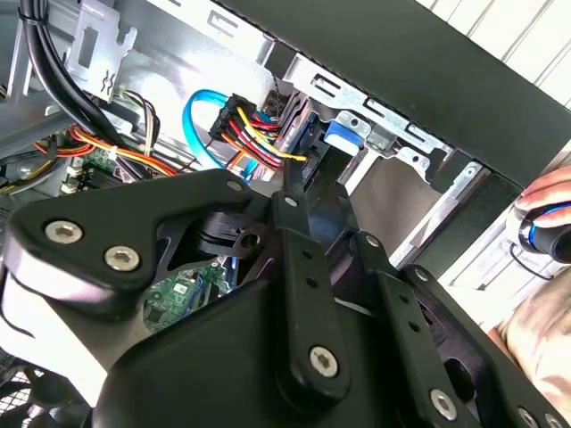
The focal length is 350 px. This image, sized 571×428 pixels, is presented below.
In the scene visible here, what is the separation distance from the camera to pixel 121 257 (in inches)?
2.72

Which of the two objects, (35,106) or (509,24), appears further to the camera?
(509,24)

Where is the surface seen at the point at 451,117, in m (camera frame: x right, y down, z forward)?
(0.070, -0.040, 0.146)

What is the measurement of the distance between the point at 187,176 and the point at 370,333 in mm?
66

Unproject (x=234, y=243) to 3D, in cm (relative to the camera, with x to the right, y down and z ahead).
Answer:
(-1.6, 1.0, 11.3)

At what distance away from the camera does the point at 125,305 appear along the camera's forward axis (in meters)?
0.067

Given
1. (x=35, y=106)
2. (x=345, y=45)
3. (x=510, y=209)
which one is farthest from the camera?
(x=510, y=209)

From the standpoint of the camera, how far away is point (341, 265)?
0.417 feet

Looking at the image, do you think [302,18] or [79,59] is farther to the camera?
[79,59]

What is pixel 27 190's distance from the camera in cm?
34.5

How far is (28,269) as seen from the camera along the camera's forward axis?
0.063 meters

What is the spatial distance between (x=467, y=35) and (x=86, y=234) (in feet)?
1.078

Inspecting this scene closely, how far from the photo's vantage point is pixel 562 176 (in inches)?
12.65

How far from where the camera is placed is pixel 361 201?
0.316m

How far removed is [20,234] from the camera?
0.206ft

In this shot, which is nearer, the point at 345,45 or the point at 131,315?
the point at 131,315

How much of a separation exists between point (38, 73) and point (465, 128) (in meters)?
0.211

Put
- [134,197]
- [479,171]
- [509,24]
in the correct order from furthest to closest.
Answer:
[509,24] > [479,171] > [134,197]

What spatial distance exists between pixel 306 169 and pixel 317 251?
87mm

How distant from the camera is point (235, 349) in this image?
0.067m

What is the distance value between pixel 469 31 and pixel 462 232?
0.680ft

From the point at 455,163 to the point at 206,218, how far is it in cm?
11.9

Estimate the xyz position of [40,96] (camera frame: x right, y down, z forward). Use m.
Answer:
(-0.162, -0.077, 0.232)
